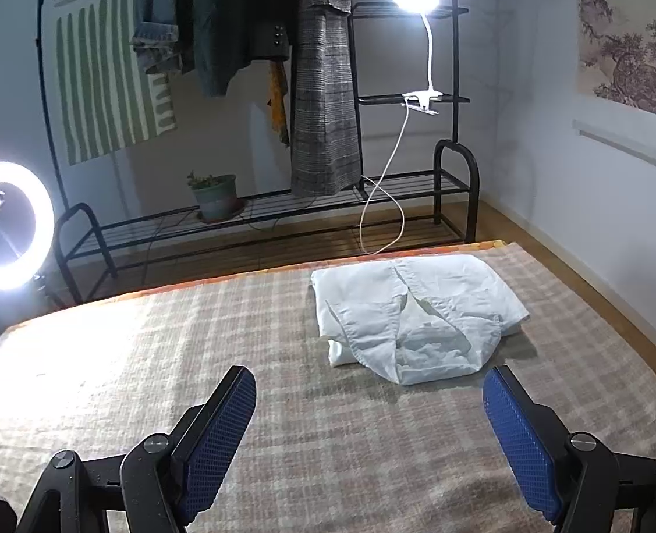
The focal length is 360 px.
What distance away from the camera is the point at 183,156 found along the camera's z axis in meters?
1.366

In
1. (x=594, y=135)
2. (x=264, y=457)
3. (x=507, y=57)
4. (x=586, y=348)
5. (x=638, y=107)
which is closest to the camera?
(x=264, y=457)

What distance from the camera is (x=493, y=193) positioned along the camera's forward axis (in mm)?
1555

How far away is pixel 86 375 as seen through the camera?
0.456m

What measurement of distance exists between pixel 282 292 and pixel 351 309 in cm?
15.5

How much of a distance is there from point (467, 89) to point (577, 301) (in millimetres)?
1212

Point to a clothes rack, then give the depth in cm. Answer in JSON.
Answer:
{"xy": [261, 215], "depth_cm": 116.7}

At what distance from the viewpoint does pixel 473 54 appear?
1.249 meters

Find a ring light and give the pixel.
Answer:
(2, 226)

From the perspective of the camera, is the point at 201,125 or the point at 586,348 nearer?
the point at 586,348

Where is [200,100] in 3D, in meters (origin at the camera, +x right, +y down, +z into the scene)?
(-0.516, -0.650, 1.247)

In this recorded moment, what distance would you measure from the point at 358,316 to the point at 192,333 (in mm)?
254

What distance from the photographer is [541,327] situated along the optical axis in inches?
17.51

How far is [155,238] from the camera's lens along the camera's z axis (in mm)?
1123

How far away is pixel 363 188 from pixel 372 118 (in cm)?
40.0

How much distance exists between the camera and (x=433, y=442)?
0.328 meters

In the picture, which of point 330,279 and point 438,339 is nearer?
point 438,339

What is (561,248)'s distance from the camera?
111.0 cm

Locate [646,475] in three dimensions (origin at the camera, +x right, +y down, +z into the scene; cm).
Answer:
(7.4, 5.0, 4.8)
